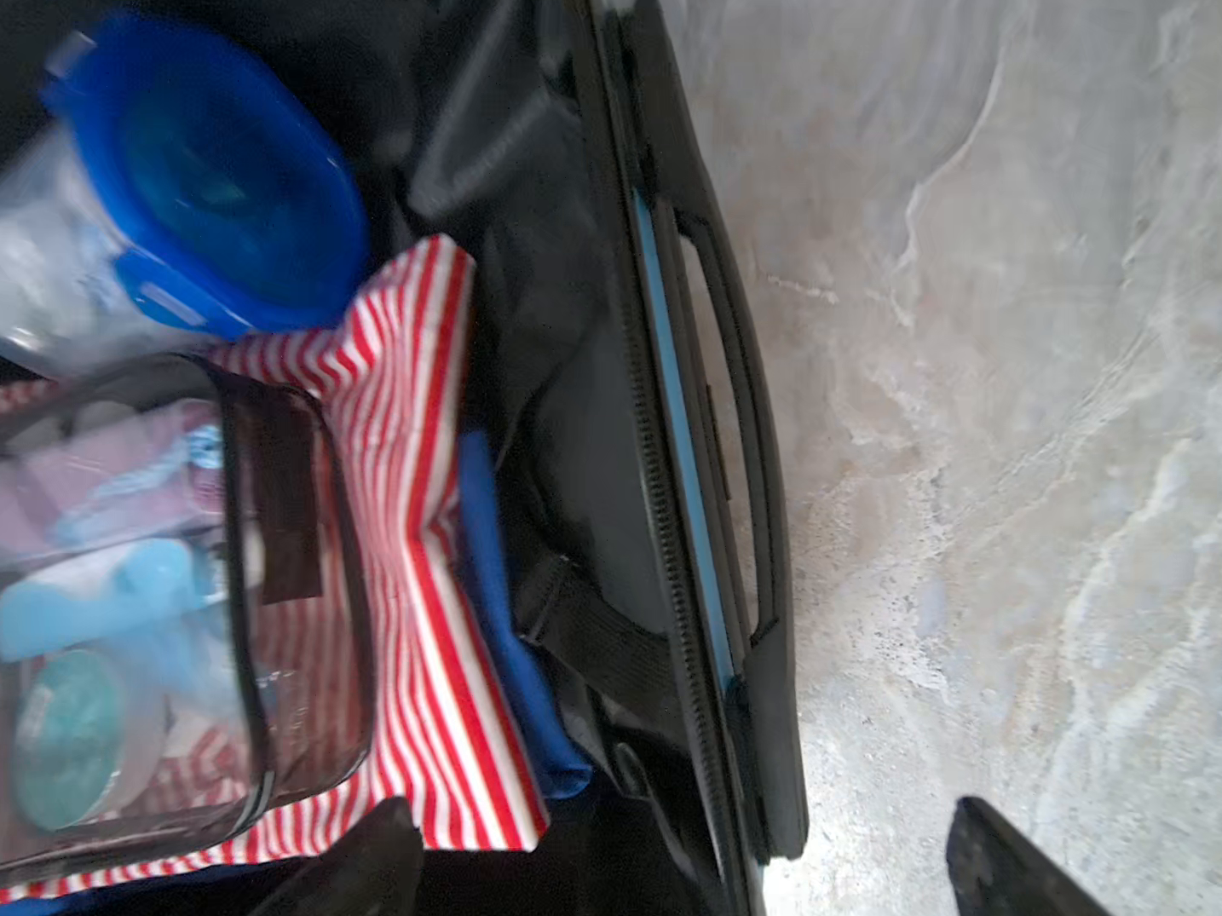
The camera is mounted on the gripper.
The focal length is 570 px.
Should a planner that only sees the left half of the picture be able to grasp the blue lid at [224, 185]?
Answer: yes
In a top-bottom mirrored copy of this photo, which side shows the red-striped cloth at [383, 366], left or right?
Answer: left
